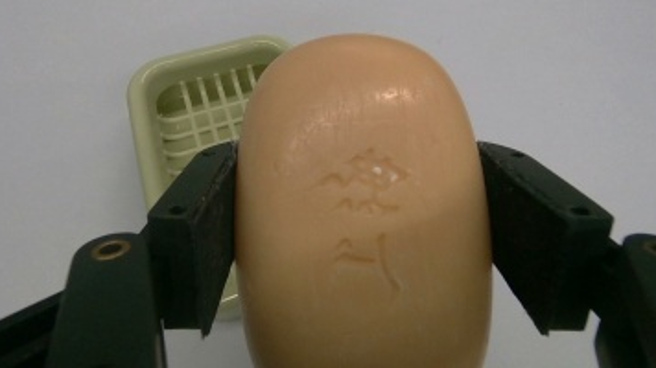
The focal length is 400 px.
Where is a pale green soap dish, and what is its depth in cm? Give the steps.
Location: (192, 87)
Opposite edges: (135, 145), (273, 37)
Apparent span = √((273 - 135)² + (145 - 37)²) = 175 px
Actual span ≈ 8.4 cm
Distance from the camera = focal length · actual span / apparent span = 400 · 8.4 / 175 = 19.2 cm
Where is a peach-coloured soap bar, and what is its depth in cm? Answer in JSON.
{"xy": [365, 249], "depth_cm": 7.3}
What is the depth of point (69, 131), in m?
0.208
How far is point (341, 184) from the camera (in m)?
0.075
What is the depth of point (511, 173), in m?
0.080
